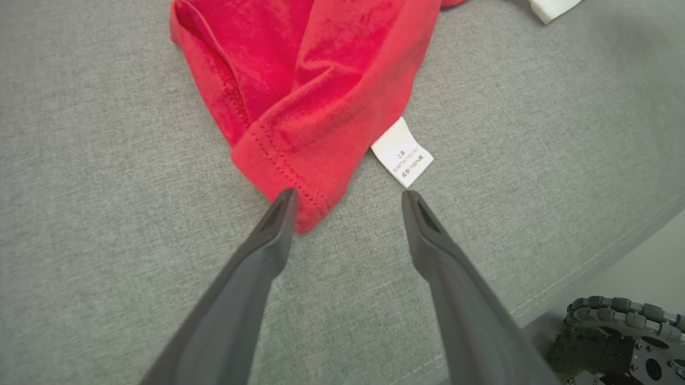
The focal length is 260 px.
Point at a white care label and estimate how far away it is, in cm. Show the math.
Pixel: (405, 158)
Edge pixels: (384, 133), (422, 172)
Apparent span = √((422 - 384)² + (172 - 133)²) = 54 px
True span ≈ 3.0 cm
Depth = focal length · true span / apparent span = 260 · 3.0 / 54 = 14.4 cm
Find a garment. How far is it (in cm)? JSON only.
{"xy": [305, 64], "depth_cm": 12.1}
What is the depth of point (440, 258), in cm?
7.3
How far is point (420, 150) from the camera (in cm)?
14.8
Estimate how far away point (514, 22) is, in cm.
20.0
